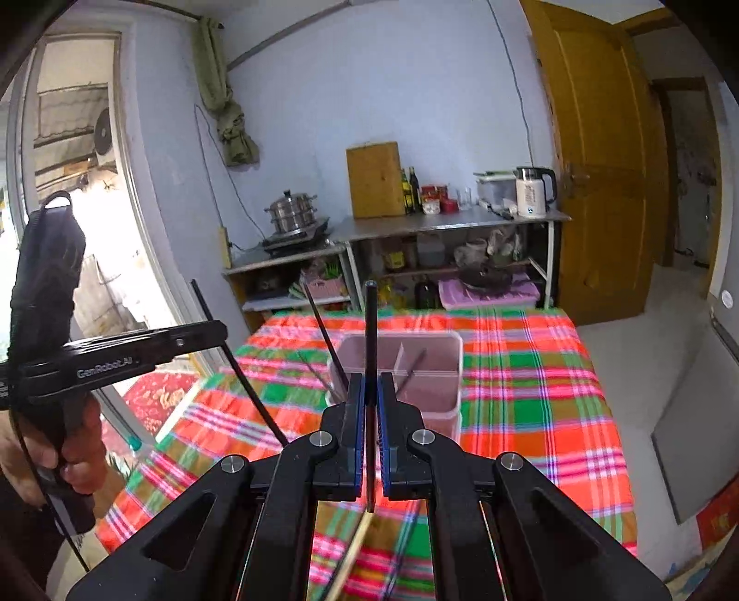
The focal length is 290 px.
Work out how far the spot at pixel <268, 363> is from the spot at pixel <202, 255>. Measure in m.
1.07m
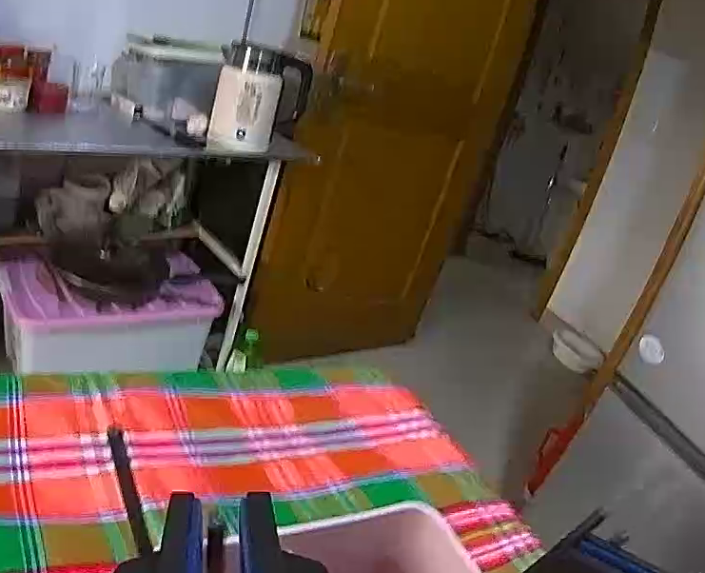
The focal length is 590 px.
Work out how far the spot at pixel <505, 149> is from the spot at pixel <286, 153>. Measure in m.
2.59m
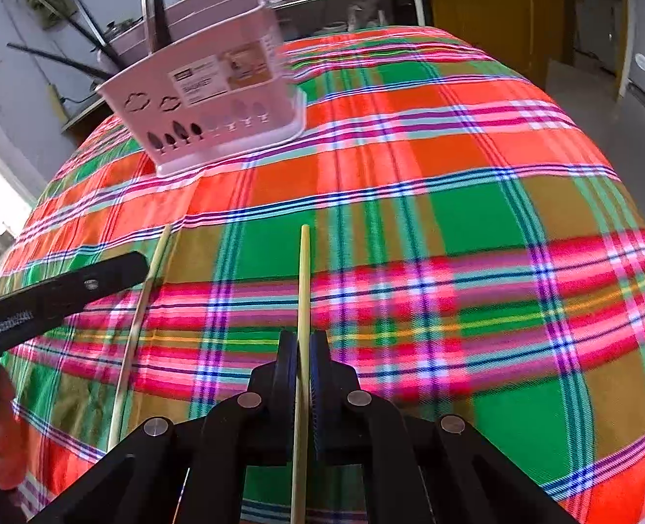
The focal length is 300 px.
Work out how far the spot at pixel <322, 445> is from the spot at pixel <167, 132>. Measure in m.
0.25m
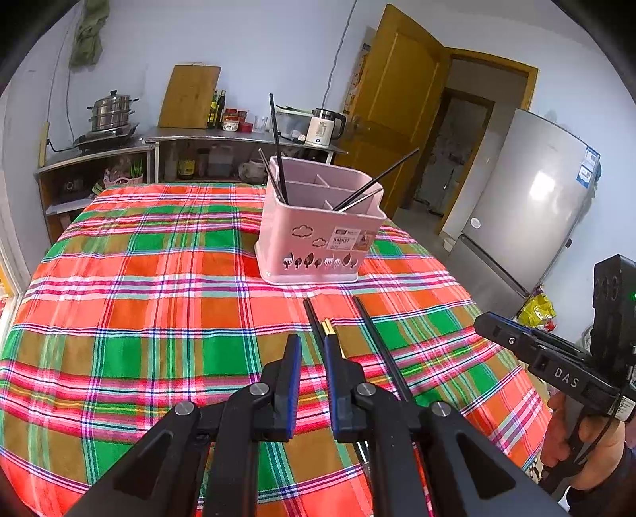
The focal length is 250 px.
Work out how far the spot at pixel <442, 248> is from the spot at pixel <431, 365>. Measure in m.
2.73m
